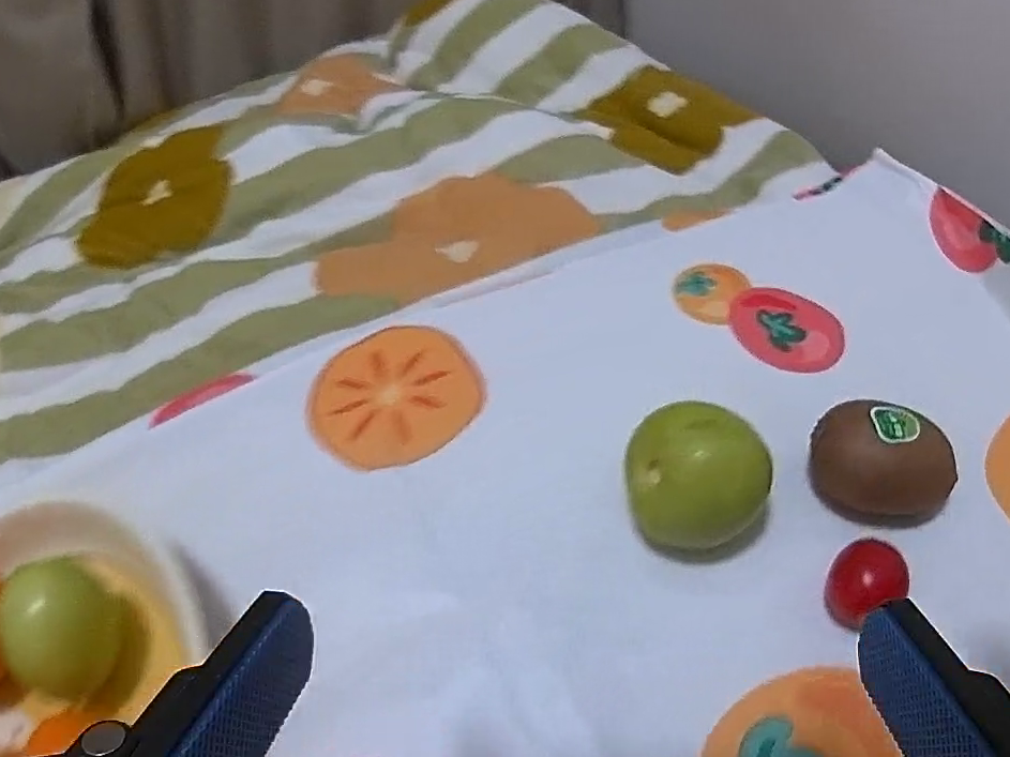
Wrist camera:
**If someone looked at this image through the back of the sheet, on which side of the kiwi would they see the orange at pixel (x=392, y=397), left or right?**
right

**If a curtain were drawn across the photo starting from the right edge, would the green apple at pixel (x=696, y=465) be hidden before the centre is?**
yes

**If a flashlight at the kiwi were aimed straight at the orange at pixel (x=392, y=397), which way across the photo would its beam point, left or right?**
left

